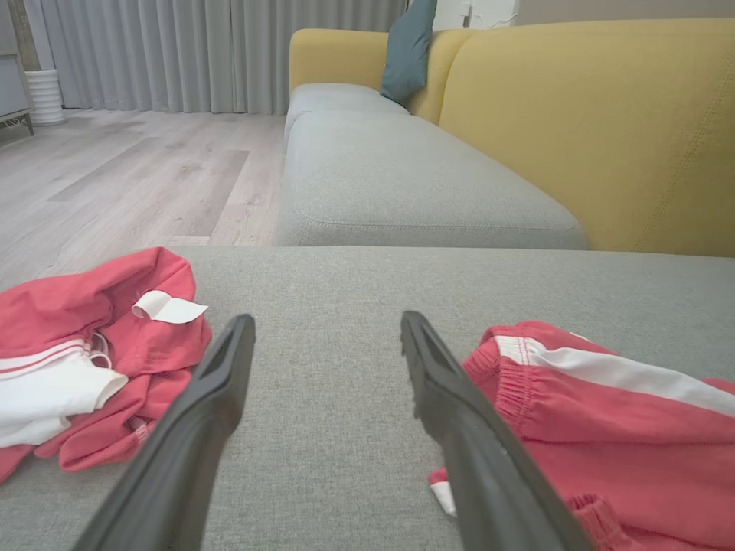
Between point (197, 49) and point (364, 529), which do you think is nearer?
point (364, 529)

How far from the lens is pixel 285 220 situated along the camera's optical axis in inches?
27.57

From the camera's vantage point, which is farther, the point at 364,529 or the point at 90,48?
the point at 90,48

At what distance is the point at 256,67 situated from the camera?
3.364 metres

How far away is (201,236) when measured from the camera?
1.250 meters

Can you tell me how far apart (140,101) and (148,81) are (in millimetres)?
200

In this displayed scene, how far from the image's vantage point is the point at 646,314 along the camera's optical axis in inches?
14.94

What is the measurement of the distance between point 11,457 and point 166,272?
6.23 inches

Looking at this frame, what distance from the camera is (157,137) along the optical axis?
2.465 metres

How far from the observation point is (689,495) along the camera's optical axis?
198mm

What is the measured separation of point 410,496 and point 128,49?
13.567 ft

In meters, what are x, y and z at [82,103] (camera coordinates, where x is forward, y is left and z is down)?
(3.193, 2.633, -1.608)

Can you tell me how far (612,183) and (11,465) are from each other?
0.896 metres

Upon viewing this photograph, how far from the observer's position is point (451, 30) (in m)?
1.723

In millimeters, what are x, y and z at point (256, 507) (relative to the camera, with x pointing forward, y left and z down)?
(189, 59, 125)

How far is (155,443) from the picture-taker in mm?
61

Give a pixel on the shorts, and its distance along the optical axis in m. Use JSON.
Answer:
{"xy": [638, 428], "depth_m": 0.211}
